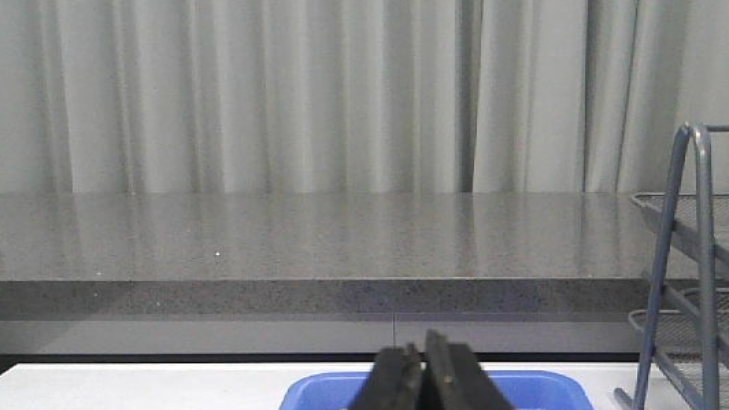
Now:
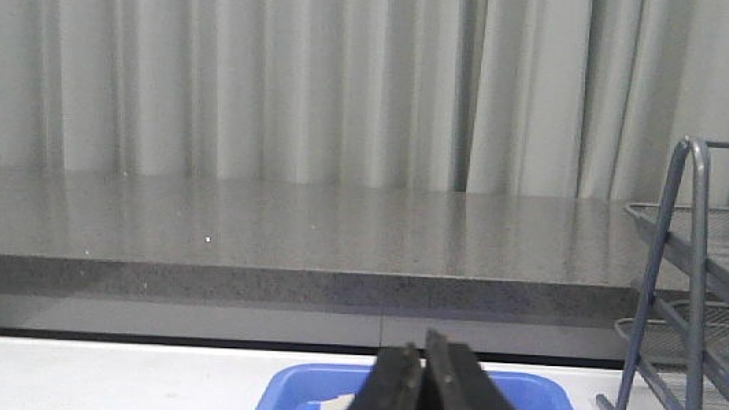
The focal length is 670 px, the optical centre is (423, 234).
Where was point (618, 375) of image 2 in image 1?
[635, 367]
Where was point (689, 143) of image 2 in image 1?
[690, 129]
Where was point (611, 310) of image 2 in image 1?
[624, 303]
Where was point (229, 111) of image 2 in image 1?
[232, 126]
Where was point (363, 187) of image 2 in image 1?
[369, 193]
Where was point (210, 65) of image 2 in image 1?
[211, 81]
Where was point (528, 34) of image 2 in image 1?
[525, 32]
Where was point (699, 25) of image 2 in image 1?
[697, 11]
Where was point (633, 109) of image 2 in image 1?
[635, 99]
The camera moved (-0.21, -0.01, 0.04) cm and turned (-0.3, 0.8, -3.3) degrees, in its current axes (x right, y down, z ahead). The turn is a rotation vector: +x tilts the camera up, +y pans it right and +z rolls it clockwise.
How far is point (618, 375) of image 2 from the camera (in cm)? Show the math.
Same point in image 1: (635, 367)
Lens distortion: small
Corrected for the turn = (635, 367) rotated by (0.3, -0.8, 3.3) degrees = (617, 374)
Disparity in x = 617 − 618 = -1 px, too small to triangulate
Depth by eye ≈ 73.1 cm
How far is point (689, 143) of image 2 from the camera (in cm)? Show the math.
Same point in image 1: (690, 129)
Lens distortion: small
Corrected for the turn = (690, 129) rotated by (0.3, -0.8, 3.3) degrees = (685, 141)
Disparity in x = 685 − 689 = -4 px, too small to triangulate
Depth by eye ≈ 46.5 cm
